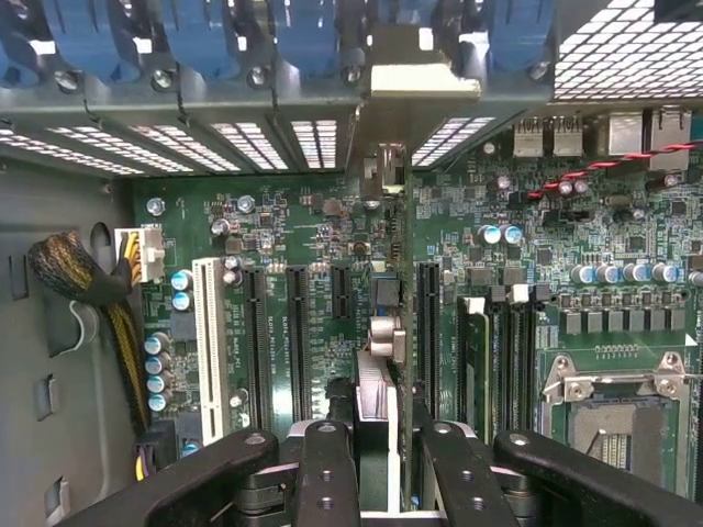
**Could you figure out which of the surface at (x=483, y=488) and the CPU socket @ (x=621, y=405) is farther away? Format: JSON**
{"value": "CPU socket @ (x=621, y=405)"}

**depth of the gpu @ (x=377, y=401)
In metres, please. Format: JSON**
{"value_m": 0.123}

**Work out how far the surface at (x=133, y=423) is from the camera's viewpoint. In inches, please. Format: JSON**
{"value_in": 8.1}

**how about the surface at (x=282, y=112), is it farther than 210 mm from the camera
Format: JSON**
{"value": false}

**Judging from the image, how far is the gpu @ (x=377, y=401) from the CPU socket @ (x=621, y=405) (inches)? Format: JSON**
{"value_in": 6.3}

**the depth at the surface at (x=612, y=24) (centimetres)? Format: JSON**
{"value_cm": 10.4}

